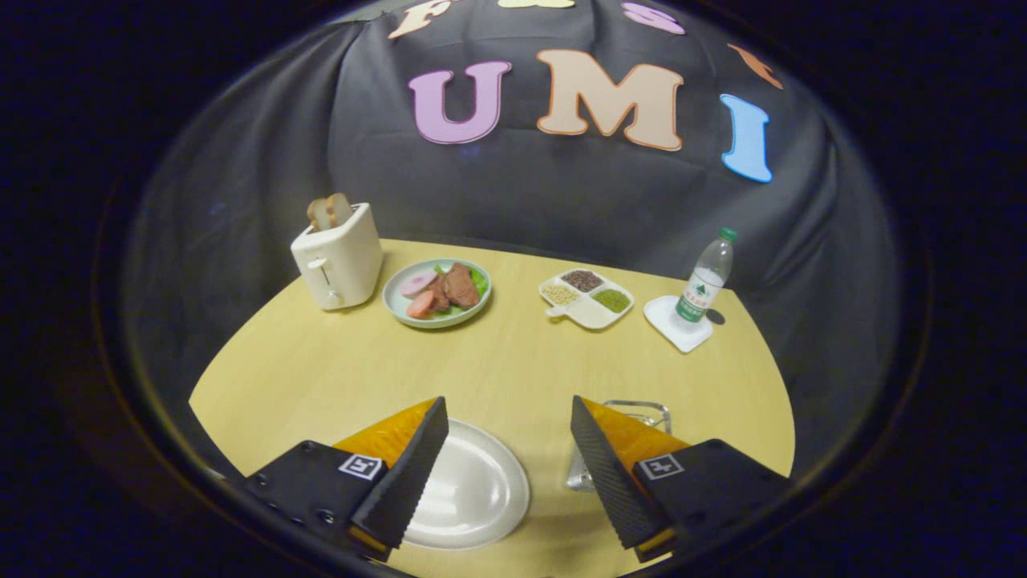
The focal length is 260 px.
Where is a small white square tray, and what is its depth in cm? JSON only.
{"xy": [675, 324], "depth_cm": 42.6}
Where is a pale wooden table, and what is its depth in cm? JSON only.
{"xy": [513, 362], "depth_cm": 36.5}
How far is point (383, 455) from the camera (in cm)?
7.5
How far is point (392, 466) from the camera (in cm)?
6.8
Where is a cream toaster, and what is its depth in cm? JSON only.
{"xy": [336, 261], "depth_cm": 37.4}
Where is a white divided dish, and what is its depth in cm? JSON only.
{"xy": [589, 314], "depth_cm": 43.9}
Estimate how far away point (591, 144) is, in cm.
48.5
